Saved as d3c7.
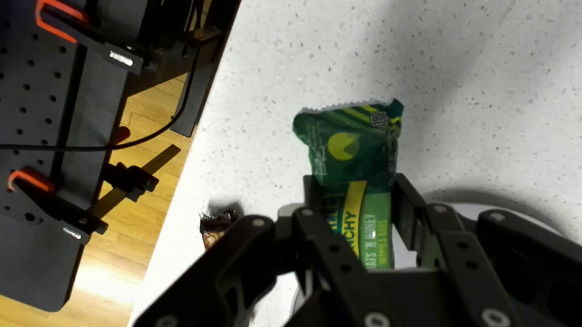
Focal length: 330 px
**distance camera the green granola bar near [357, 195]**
15.7 cm

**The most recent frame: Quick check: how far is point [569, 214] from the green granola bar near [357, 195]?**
22.4 cm

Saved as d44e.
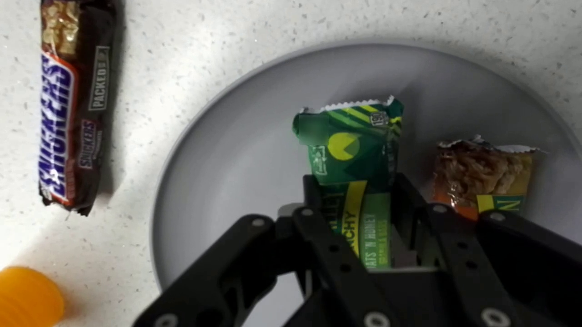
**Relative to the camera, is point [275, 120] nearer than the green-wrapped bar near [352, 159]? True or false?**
False

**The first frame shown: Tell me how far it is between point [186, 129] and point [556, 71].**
105.8 cm

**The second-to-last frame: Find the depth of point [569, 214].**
26.8 cm

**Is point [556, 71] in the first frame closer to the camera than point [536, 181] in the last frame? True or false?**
False

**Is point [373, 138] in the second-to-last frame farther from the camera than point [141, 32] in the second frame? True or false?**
False

